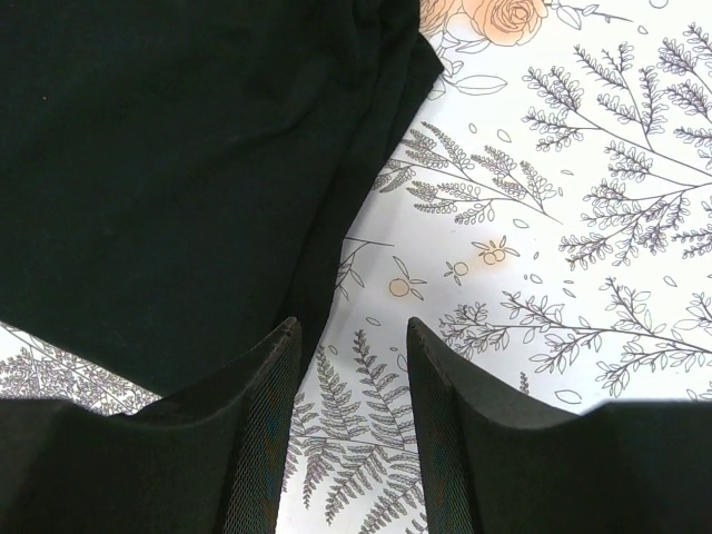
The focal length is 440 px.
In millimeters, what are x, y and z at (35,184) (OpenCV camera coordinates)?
(-159, -43, 213)

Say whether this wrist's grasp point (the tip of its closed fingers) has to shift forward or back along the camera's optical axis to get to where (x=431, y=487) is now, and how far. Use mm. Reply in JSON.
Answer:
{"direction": "back", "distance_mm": 50}

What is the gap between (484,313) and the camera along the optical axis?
0.607 ft

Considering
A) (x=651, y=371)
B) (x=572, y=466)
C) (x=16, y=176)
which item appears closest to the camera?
(x=572, y=466)

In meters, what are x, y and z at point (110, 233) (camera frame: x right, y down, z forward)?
(-0.118, -0.019, 0.209)

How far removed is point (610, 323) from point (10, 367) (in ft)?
0.986

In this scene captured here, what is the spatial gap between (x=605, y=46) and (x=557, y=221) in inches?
2.81

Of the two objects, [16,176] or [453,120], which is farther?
[16,176]

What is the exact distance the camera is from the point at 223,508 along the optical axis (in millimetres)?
69

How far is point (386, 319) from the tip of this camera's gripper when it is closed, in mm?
47

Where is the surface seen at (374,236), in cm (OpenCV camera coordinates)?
(0.8, -1.6, 19.3)

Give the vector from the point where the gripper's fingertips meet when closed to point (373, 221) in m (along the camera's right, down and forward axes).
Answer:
(0.009, -0.041, 0.044)

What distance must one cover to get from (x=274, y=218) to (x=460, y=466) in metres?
0.147

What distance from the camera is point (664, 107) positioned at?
0.551 feet

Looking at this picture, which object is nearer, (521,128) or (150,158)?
(521,128)

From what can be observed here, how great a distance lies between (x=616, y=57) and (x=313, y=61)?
4.84 inches

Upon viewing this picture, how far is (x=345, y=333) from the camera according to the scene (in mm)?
198

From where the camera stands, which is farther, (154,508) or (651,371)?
(651,371)

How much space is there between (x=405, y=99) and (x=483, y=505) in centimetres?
16.3

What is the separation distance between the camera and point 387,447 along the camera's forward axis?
0.643ft

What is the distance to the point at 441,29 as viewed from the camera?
184 millimetres

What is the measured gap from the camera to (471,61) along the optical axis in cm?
18.2

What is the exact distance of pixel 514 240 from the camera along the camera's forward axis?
18.1cm

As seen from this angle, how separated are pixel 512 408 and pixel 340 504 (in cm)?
15.7

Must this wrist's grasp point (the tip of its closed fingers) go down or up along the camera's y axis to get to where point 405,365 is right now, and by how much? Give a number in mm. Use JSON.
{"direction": "down", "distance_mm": 22}

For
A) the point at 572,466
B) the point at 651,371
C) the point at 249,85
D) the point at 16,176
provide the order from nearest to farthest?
the point at 572,466, the point at 651,371, the point at 249,85, the point at 16,176

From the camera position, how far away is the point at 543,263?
17.9cm
